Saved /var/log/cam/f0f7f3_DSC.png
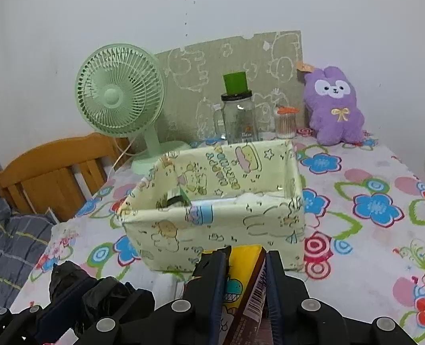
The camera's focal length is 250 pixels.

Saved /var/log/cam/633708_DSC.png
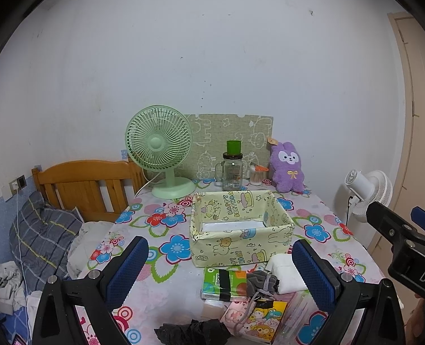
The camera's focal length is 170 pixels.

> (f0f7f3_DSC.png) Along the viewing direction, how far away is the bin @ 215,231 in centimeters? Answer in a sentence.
Looking through the camera, the bin @ 215,231 is about 23.5 centimetres away.
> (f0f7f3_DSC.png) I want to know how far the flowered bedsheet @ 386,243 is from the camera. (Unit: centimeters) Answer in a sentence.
In camera coordinates, the flowered bedsheet @ 386,243 has a depth of 23.5 centimetres.
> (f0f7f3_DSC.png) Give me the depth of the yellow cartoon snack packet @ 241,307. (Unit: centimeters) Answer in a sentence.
The yellow cartoon snack packet @ 241,307 sits 9.2 centimetres from the camera.
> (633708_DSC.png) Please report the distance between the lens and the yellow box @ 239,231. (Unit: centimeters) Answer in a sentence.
The photo places the yellow box @ 239,231 at a depth of 27.5 centimetres.
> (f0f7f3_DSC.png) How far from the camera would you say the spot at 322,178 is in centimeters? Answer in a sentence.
Seen from the camera, the spot at 322,178 lies at a depth of 40.1 centimetres.
